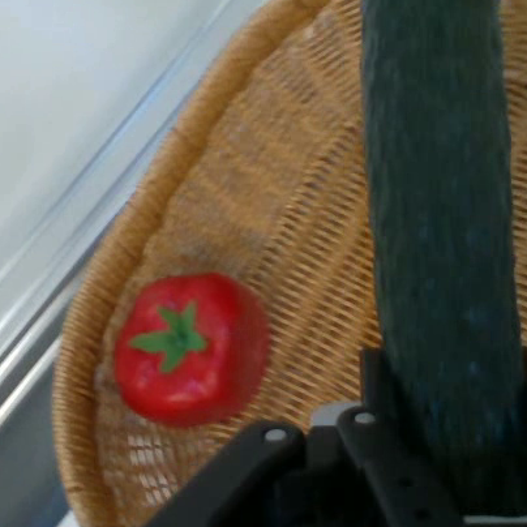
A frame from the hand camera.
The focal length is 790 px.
Query: Hit the cucumber from its left side, as seen in the image: would it move toward the picture's middle?
Result: no
Query: Going straight to the cucumber from the red tomato at [191, 351], does the wrist move toward the image's left or right side?
Result: right
Query: First claim: the red tomato at [191, 351] is closer to the camera than the cucumber. Second claim: the cucumber is closer to the camera than the red tomato at [191, 351]. Which should be accepted, the second claim or the first claim?
Result: the second claim
